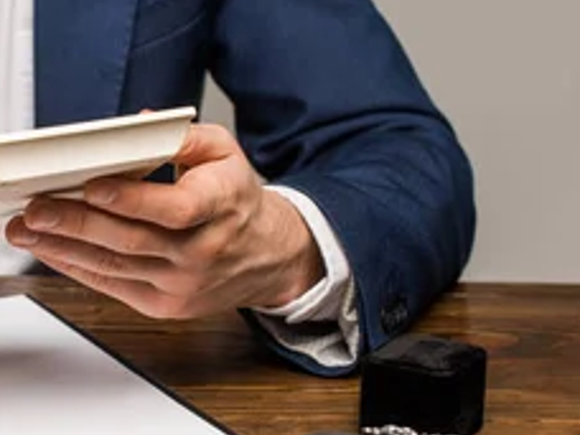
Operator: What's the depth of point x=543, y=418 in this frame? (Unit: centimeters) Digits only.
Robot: 157.0
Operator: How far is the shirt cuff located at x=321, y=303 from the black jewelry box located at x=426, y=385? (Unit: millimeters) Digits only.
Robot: 159
